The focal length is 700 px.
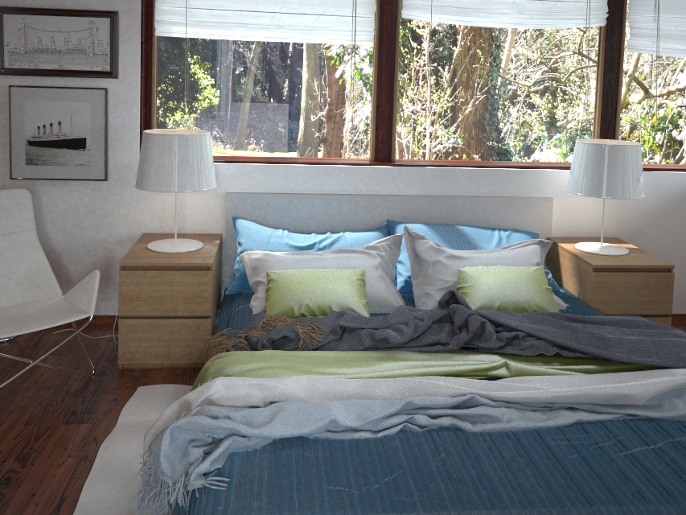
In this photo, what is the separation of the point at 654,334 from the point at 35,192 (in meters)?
3.10

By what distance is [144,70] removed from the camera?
3737 mm

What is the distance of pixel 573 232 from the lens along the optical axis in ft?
13.6

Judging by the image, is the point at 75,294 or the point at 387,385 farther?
the point at 75,294

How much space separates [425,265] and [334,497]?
5.61ft

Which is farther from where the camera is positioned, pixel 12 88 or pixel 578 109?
pixel 578 109

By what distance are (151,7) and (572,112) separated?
8.28ft

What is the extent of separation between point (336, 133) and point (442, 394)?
2001 millimetres

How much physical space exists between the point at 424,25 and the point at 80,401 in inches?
103

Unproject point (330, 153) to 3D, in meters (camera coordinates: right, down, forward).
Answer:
(-0.08, -0.60, 4.04)

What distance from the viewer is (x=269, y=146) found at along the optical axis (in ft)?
13.1

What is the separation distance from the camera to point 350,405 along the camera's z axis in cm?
236

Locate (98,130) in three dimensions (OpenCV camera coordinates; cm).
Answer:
(-131, -67, 371)

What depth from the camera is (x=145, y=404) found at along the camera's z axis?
10.1 ft

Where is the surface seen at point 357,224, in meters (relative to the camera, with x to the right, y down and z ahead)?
(0.08, -0.19, 3.98)

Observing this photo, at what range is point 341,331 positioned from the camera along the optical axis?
285cm

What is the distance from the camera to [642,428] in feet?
7.88

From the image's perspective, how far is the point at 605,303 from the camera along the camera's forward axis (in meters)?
3.59

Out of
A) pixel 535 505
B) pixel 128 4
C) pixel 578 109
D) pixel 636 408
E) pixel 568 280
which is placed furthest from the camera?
pixel 578 109

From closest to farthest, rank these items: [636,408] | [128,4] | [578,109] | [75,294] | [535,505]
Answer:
[535,505] < [636,408] < [75,294] < [128,4] < [578,109]

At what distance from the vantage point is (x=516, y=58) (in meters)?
4.00

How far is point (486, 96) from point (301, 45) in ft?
3.71

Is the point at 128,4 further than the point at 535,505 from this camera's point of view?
Yes
